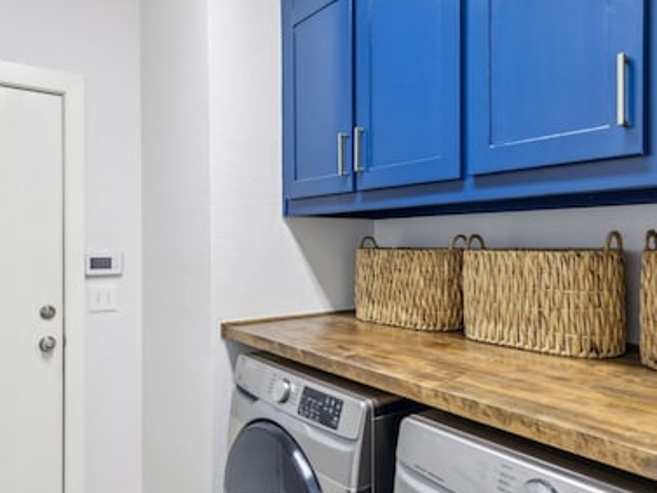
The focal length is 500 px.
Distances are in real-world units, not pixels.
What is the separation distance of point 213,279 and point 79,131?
3.27 ft

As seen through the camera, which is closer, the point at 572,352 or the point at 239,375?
the point at 572,352

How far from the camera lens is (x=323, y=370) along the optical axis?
52.9 inches

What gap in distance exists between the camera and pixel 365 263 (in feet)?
5.99

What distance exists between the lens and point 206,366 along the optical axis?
5.83ft

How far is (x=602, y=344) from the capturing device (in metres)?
1.20

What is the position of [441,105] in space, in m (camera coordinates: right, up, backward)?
(0.30, 0.38, -1.34)

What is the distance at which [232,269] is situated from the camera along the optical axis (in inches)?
70.2

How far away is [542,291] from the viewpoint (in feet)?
4.18

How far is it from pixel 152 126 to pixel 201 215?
26.7 inches

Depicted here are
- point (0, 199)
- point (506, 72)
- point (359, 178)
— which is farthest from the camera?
point (0, 199)

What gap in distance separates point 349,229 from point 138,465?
1.49m

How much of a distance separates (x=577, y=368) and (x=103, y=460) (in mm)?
2049

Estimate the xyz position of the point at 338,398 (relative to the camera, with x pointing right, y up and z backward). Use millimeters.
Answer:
(24, -360, -1195)

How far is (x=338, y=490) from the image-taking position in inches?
44.7

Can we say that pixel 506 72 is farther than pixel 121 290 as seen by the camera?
No

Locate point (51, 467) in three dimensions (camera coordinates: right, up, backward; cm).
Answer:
(-118, -94, -212)

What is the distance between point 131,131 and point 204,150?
754 millimetres

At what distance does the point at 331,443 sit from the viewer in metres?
1.17

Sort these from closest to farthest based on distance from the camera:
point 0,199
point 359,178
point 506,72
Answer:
1. point 506,72
2. point 359,178
3. point 0,199

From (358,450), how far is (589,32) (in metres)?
1.01

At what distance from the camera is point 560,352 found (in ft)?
4.06

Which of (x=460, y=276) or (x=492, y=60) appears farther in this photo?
(x=460, y=276)
